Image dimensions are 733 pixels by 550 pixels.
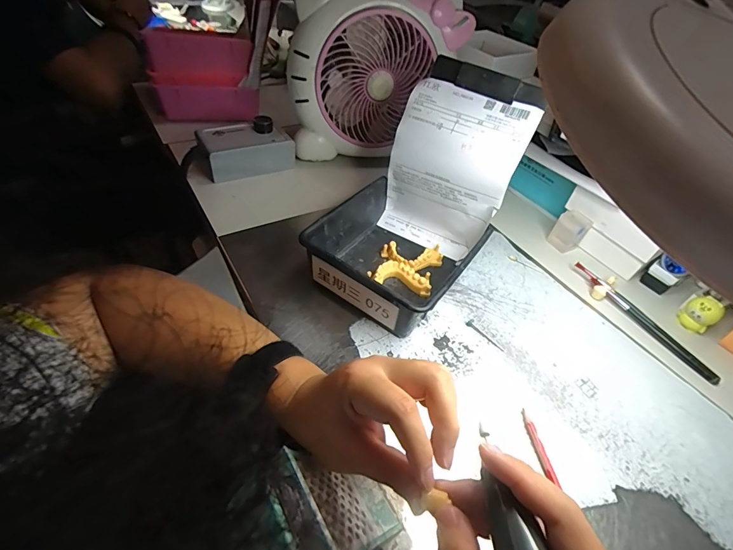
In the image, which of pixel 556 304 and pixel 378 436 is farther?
pixel 556 304

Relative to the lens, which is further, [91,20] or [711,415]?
[91,20]

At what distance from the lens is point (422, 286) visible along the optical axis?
0.443m

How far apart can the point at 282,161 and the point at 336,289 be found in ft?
0.937

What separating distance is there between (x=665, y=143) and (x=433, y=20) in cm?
50.4

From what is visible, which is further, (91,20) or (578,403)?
(91,20)

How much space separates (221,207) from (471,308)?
374 millimetres

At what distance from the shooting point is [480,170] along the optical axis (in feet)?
1.400

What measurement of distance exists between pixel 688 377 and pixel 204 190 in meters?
0.645

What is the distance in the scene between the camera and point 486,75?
0.422m

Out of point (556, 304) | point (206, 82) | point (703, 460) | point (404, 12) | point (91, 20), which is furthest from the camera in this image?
point (91, 20)

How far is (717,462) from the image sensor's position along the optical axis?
34.8 centimetres

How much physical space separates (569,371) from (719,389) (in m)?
0.170

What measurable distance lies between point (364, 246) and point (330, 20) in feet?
1.018

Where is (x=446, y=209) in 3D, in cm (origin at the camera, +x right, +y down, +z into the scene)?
(10.3, -8.4, 48.6)

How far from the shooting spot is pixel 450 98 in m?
0.441

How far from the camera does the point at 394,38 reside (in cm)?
55.2

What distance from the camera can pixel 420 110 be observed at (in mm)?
450

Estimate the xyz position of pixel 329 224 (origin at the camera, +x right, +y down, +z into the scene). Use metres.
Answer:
(-0.043, -0.059, 0.438)

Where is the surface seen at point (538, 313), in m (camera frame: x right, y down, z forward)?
(0.208, 0.046, 0.457)

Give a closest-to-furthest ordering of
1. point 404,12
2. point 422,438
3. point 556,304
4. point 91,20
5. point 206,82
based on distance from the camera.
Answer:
point 422,438, point 556,304, point 404,12, point 206,82, point 91,20

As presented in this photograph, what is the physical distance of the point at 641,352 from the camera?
436mm

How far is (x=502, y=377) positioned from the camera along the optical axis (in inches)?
15.24
